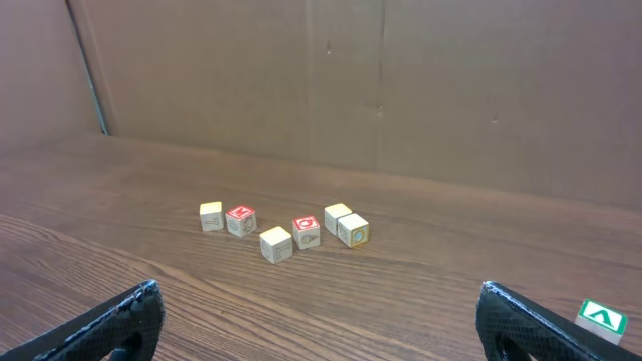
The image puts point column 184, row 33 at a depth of 73.0cm.
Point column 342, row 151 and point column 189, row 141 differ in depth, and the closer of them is point column 342, row 151.
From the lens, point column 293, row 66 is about 64.5cm away.
